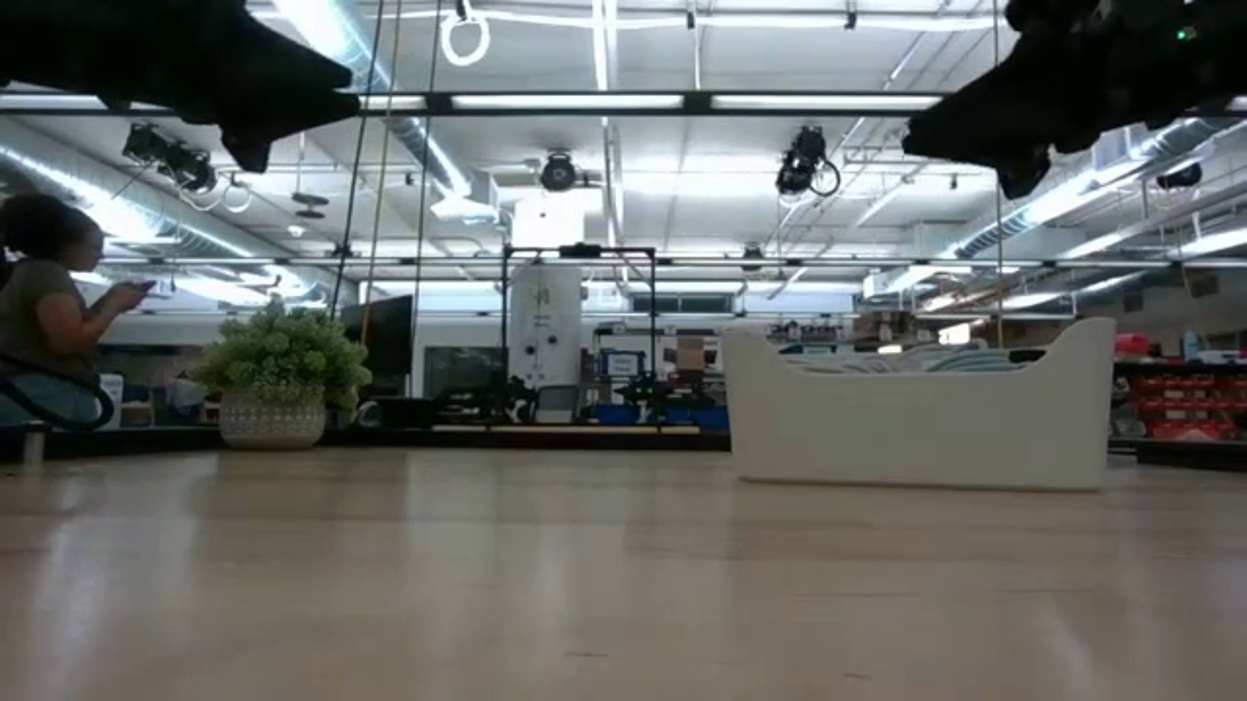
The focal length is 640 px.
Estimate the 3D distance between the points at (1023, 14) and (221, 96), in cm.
51.4
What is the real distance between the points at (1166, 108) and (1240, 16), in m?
0.049
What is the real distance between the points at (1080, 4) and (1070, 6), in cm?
0.5
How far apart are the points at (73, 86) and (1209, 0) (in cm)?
64.5
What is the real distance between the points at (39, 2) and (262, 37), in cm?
11.5
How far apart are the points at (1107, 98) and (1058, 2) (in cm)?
6.8
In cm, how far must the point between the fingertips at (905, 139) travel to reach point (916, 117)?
1.7
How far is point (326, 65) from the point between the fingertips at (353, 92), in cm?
2.6
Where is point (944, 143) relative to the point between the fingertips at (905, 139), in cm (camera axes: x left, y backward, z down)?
-2.6, -0.4, 0.1
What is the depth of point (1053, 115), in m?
0.338
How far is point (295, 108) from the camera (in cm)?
42.5
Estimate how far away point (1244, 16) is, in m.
0.329
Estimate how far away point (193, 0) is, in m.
0.351
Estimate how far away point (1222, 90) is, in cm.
34.7
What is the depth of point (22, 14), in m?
0.353
